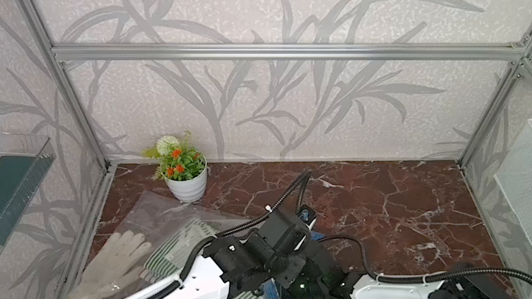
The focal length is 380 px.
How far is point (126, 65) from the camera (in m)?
1.011
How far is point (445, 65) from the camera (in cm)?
102.2
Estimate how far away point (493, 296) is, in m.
0.506
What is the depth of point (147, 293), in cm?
47.7
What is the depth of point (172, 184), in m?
1.058
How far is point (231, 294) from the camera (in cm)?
54.4
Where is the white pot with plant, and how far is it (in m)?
(183, 167), 1.006 m
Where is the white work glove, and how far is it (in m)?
(122, 250), 1.016 m
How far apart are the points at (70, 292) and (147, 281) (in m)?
0.209
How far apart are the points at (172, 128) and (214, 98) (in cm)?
17.8
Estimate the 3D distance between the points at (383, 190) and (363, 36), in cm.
45.2
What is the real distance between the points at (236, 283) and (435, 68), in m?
0.846
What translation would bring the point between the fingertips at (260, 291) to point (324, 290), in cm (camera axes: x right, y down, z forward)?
12.5, -4.4, -16.7
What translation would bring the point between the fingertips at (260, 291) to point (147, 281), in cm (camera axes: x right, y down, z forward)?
-27.8, -1.4, 4.2
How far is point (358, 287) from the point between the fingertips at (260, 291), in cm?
29.3
